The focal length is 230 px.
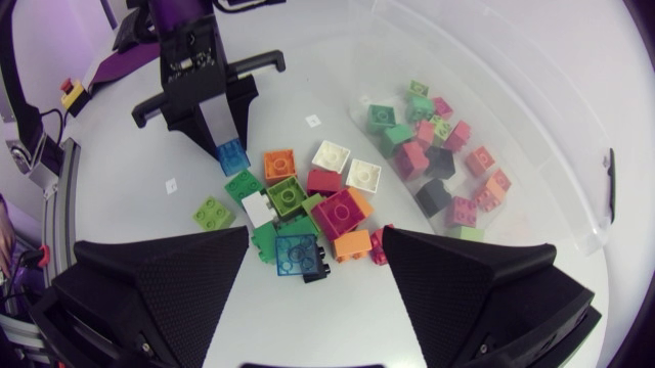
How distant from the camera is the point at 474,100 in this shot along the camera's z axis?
108mm

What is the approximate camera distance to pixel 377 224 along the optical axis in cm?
23.2

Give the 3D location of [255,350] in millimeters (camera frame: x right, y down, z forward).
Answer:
(-60, 169, 168)

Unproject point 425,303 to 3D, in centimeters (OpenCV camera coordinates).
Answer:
(3.7, 4.5, 6.4)

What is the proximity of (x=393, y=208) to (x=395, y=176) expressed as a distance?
39 mm

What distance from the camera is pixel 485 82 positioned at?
3.59 inches

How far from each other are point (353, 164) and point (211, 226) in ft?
0.514

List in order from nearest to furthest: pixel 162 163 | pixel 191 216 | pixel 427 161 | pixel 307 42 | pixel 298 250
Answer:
pixel 298 250
pixel 427 161
pixel 191 216
pixel 162 163
pixel 307 42

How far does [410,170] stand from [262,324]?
0.693 ft

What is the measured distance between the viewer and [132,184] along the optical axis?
24.5 centimetres

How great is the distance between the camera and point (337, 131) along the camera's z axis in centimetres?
28.7

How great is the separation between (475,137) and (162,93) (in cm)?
25.9

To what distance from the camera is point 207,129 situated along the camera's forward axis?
220 millimetres

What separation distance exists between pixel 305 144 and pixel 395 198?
12.2cm

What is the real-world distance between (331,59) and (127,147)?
1.201 feet

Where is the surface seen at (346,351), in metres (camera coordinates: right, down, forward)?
(0.026, 0.168, 0.170)

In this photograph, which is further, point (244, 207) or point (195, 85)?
point (244, 207)

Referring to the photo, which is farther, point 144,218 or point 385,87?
point 144,218

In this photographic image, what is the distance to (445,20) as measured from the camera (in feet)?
0.735

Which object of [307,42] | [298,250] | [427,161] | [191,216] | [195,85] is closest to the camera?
[195,85]

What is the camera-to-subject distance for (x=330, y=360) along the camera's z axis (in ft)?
0.543

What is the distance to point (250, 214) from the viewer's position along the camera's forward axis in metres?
0.202
